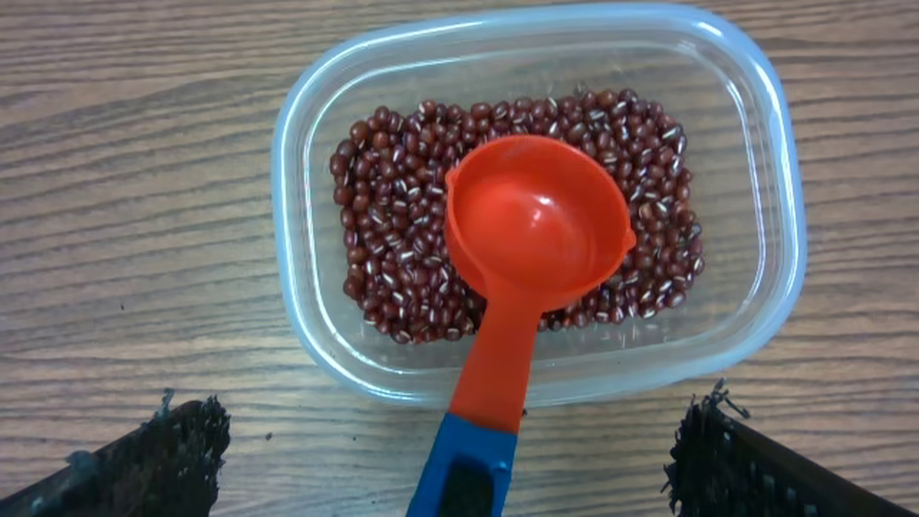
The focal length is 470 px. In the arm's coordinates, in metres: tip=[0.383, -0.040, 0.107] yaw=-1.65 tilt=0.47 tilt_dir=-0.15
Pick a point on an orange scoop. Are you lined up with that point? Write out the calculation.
Orange scoop: pixel (539, 231)
Spot straight below the gripper: (451, 387)
Error right in the image: about 0.034 m
Error up in the image: about 0.048 m
Image right, in the arm's axes = (cos(yaw), sin(yaw)) = (cos(-1.65), sin(-1.65)) = (-0.079, -0.997)
Image up, in the arm's axes = (-sin(yaw), cos(yaw)) = (0.997, -0.079)
Move = error right * image right + error up * image up = 0.034 * (-0.079, -0.997) + 0.048 * (0.997, -0.079) = (0.045, -0.038) m
Target = tip + move = (0.383, -0.040) + (0.045, -0.038) = (0.428, -0.078) m
Length of the move = sqrt(0.045^2 + (-0.038)^2) = 0.059 m
Lined up (within 0.02 m)? 0.059 >= 0.02, so no
